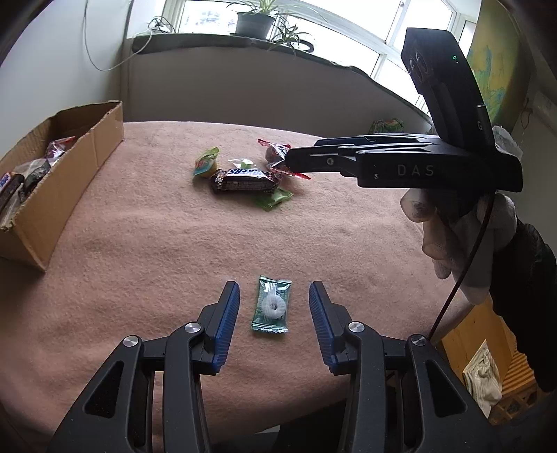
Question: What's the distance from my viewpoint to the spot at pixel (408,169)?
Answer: 91 mm

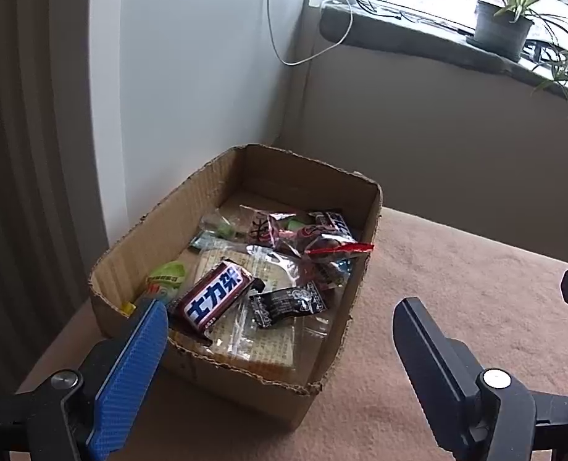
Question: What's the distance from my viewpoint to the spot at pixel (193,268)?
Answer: 333 mm

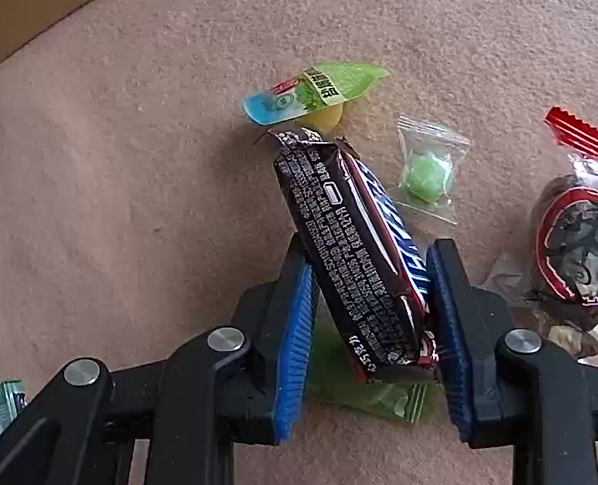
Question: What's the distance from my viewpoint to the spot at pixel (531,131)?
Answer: 153 mm

